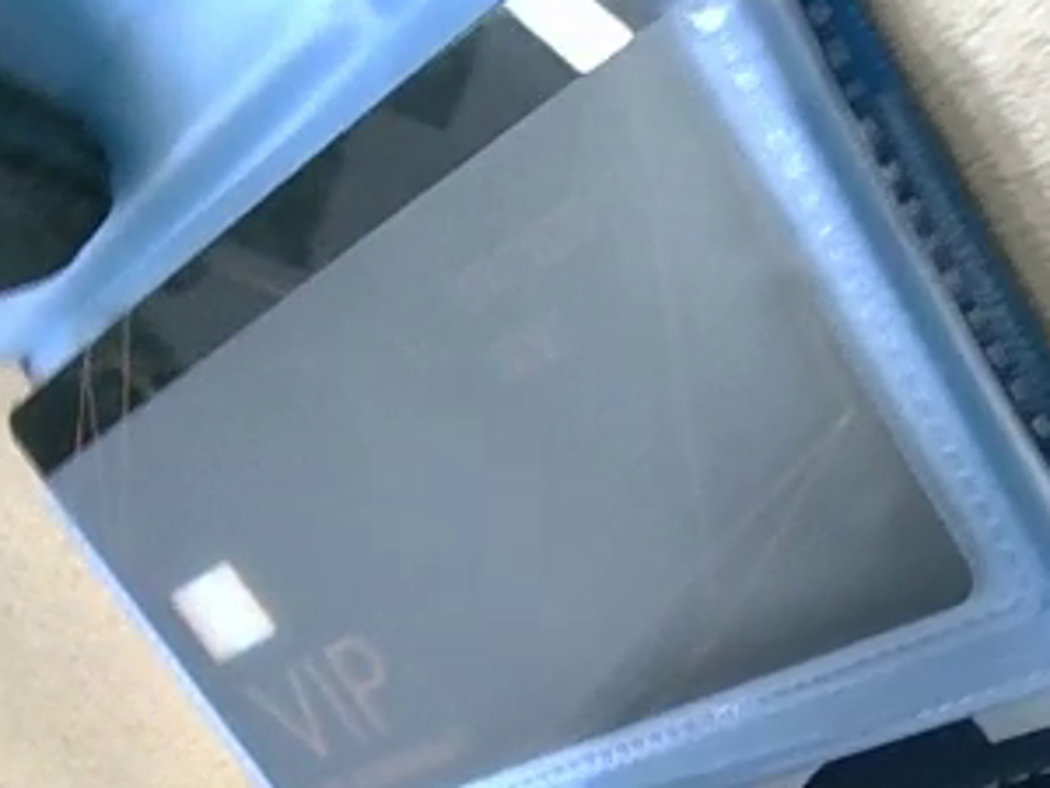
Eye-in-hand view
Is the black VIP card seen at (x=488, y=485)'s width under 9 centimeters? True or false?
true
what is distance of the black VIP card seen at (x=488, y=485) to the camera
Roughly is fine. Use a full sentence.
The black VIP card seen at (x=488, y=485) has a depth from the camera of 13 centimeters.
